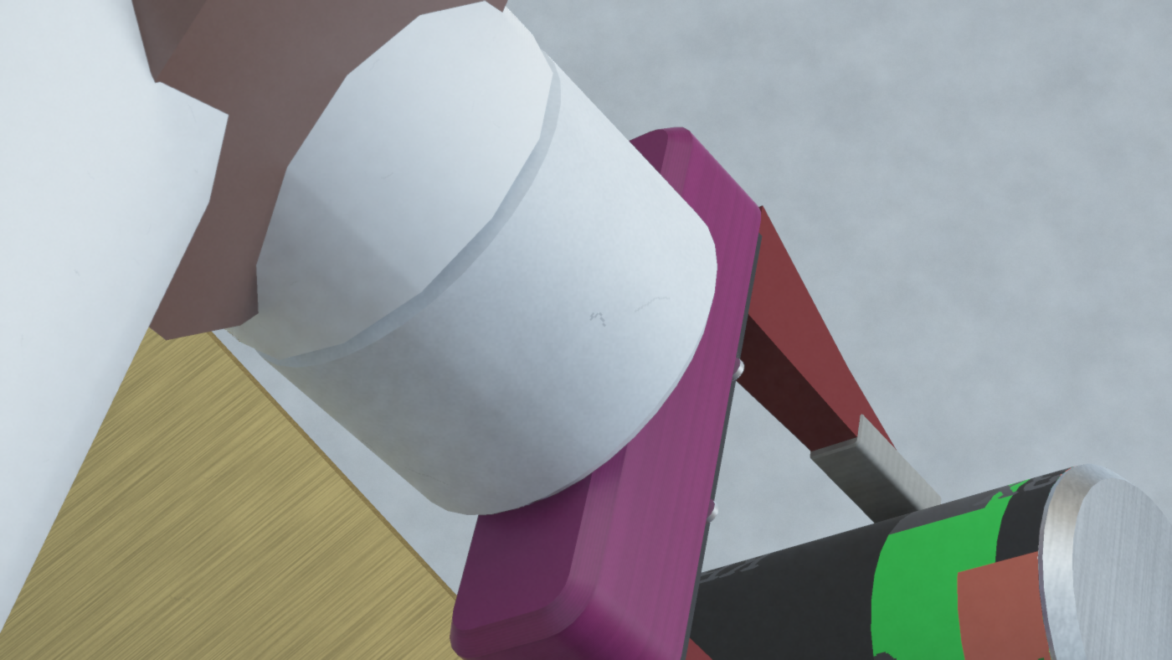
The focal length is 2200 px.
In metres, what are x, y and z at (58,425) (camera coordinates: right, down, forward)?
(-0.062, 0.011, 0.258)

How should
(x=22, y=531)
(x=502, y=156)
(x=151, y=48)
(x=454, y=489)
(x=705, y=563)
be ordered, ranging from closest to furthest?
(x=22, y=531) → (x=151, y=48) → (x=502, y=156) → (x=454, y=489) → (x=705, y=563)

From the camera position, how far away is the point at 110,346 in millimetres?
271

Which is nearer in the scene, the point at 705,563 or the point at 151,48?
the point at 151,48

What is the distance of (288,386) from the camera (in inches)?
61.19

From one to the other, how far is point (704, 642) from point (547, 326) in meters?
0.128

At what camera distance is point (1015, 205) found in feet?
5.312

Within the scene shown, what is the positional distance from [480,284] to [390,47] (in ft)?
0.135

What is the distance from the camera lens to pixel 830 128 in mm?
1648

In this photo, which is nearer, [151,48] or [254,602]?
[151,48]

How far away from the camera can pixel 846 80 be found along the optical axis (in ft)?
5.465

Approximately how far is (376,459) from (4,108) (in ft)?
4.194

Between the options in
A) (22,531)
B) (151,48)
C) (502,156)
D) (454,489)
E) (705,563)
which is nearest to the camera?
(22,531)

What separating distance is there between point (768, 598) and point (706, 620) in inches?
0.62

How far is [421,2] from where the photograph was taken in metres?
0.335

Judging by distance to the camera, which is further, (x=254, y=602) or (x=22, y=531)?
(x=254, y=602)

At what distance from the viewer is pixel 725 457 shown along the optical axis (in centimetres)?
153.1

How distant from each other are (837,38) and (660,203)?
1.332m

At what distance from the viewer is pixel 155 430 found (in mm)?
715

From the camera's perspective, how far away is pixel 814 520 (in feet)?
4.957

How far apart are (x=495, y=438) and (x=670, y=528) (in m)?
0.038

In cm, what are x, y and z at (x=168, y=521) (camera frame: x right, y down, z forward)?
(-13.3, 6.1, 70.1)

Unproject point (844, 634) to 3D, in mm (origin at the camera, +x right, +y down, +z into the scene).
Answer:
(52, 61, 438)
